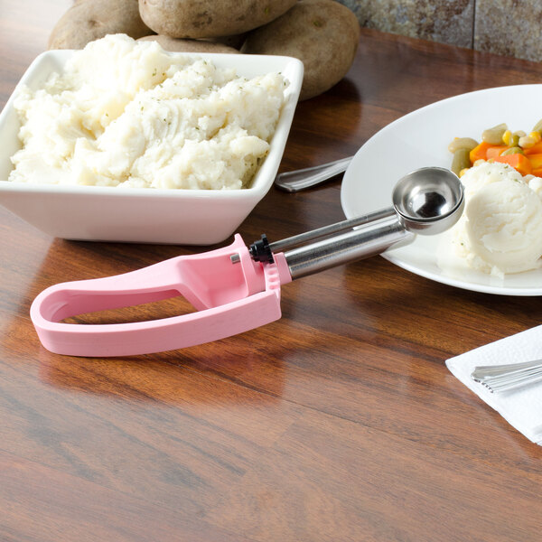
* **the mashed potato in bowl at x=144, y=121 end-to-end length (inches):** 5
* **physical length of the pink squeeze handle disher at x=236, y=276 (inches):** 8
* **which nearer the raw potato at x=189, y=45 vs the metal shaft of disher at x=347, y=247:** metal shaft of disher
